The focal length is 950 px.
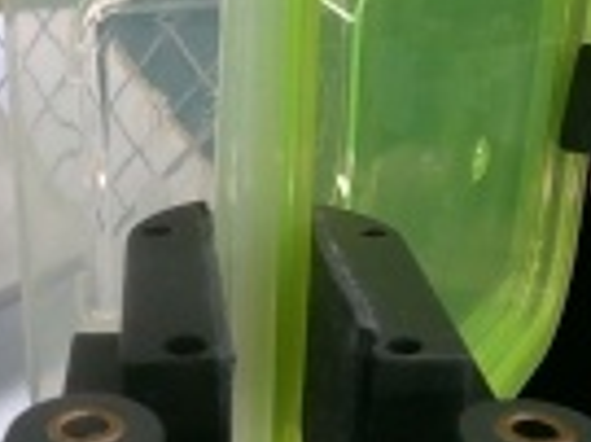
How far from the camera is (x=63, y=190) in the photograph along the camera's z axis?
16.7cm

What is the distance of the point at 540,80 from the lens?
0.229 metres

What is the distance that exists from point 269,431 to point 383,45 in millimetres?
106

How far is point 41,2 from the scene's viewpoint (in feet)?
0.549

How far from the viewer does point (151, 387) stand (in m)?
0.080

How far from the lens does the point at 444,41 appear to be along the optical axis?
20.4 cm

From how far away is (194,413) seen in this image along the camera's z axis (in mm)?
81

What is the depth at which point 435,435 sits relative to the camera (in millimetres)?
84

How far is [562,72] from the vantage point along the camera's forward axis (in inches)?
9.28

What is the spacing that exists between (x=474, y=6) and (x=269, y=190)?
0.114 metres

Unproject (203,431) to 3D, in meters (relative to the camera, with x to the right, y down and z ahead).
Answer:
(-0.008, 0.018, 0.081)

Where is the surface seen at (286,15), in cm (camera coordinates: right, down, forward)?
(-0.1, -2.2, 10.4)

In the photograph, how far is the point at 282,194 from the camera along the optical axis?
0.353 feet

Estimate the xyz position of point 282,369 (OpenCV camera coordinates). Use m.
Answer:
(-0.002, 0.018, 0.111)
